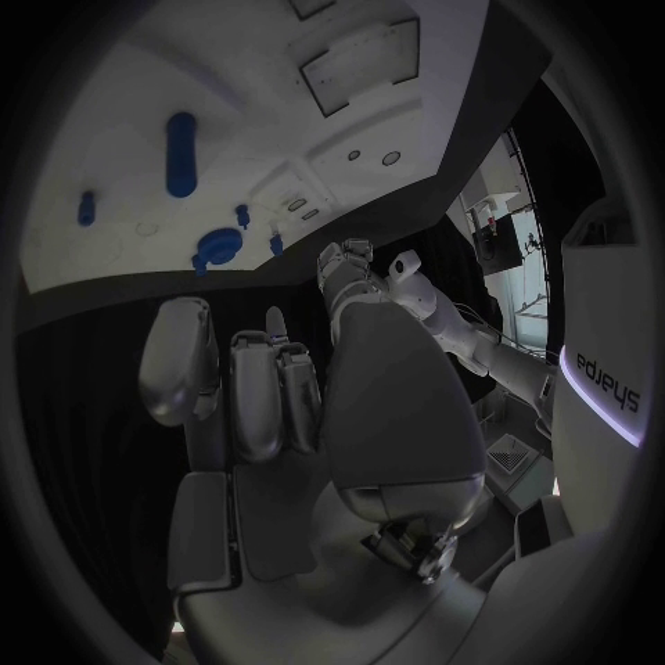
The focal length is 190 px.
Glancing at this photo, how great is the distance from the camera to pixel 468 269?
1.16 metres

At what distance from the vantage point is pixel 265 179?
0.487 ft

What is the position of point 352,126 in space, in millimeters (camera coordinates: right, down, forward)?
(21, -136, 119)

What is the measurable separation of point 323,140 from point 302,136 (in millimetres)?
21

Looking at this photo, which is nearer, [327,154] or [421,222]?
[327,154]

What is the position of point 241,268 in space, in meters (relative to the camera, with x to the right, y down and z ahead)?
(-0.172, -0.102, 0.346)

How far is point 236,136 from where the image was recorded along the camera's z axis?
9.0cm

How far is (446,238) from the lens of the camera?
3.738 ft

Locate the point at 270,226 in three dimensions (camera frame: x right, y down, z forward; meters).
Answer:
(-0.080, -0.119, 0.242)

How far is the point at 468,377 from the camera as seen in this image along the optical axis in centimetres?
120.8

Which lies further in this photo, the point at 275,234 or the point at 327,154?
the point at 275,234

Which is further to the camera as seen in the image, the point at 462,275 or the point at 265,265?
the point at 462,275

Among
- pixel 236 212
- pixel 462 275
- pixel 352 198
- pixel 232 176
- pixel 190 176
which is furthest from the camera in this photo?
pixel 462 275

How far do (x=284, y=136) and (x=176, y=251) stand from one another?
0.573 feet

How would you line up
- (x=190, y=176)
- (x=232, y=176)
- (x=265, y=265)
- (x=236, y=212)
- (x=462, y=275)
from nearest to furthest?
(x=190, y=176), (x=232, y=176), (x=236, y=212), (x=265, y=265), (x=462, y=275)

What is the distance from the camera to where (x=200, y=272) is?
0.23 metres

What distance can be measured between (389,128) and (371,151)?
3.1 centimetres

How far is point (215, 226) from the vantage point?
18.3cm

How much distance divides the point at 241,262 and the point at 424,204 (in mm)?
400

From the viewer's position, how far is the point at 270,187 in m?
0.16

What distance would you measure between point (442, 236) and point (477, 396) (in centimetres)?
108.3

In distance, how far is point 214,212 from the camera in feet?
0.52

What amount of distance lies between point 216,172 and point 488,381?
1890 millimetres
